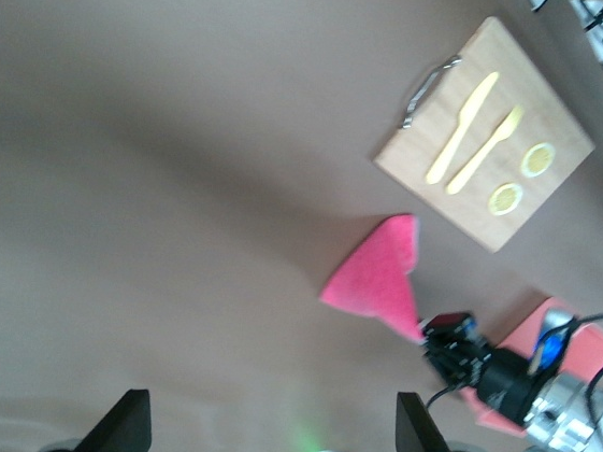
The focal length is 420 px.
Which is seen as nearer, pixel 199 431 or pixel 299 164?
pixel 299 164

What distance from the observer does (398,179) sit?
636 mm

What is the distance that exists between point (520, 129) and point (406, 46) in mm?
249

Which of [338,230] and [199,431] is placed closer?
[338,230]

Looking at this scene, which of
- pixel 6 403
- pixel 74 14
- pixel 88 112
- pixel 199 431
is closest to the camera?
pixel 74 14

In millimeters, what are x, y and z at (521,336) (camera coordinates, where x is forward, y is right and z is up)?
(930, 500, -250)

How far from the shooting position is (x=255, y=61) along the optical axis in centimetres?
49.8

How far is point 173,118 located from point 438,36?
35.2cm

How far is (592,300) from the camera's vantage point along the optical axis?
0.972m

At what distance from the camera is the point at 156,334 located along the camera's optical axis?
2.160 feet

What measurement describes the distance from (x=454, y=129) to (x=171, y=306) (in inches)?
19.79

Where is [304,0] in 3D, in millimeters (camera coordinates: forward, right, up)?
(480, 4, 256)

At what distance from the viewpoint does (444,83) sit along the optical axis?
57.7 centimetres

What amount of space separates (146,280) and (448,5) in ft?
1.800

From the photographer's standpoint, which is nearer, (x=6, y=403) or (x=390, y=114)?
(x=390, y=114)

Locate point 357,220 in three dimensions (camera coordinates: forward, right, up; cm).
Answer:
(65.8, 8.8, 0.9)

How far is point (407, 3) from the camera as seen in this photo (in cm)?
51.4

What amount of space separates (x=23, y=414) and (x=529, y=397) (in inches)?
29.68

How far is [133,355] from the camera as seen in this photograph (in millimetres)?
667

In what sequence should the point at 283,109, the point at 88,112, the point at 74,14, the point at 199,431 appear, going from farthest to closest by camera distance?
the point at 199,431, the point at 283,109, the point at 88,112, the point at 74,14

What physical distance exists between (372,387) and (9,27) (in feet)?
2.806

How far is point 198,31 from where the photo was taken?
46.6cm

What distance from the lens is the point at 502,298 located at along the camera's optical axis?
2.858ft
